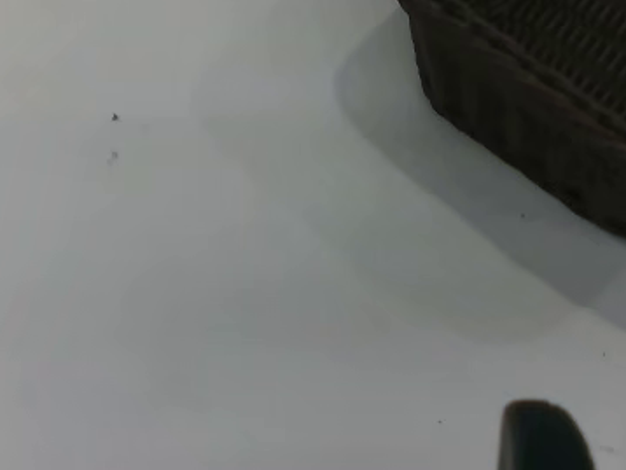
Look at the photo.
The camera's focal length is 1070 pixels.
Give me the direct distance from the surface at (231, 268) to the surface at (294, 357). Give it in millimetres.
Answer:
49 millimetres
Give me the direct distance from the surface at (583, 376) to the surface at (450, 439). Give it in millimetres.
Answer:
62 millimetres
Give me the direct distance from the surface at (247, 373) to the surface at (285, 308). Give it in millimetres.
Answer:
33 millimetres
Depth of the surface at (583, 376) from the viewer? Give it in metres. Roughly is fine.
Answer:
0.44 metres
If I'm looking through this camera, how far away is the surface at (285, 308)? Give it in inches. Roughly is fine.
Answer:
18 inches
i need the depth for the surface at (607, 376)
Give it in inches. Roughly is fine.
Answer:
17 inches
